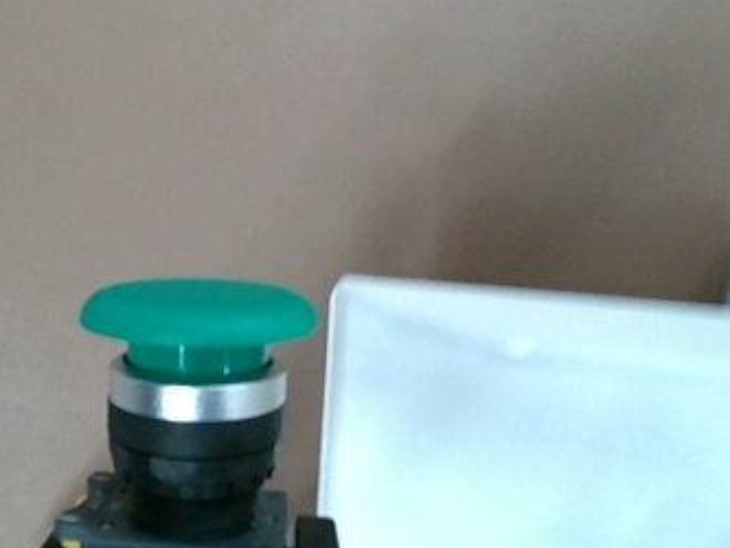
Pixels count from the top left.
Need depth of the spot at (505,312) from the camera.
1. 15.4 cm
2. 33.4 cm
2
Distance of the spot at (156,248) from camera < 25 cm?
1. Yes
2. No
2
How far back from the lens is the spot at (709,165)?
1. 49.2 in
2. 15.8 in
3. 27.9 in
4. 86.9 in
2
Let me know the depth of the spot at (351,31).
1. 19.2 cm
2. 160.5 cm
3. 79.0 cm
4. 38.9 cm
4
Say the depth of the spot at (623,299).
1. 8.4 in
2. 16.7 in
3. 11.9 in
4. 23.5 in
2
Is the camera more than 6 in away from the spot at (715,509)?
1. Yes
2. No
1
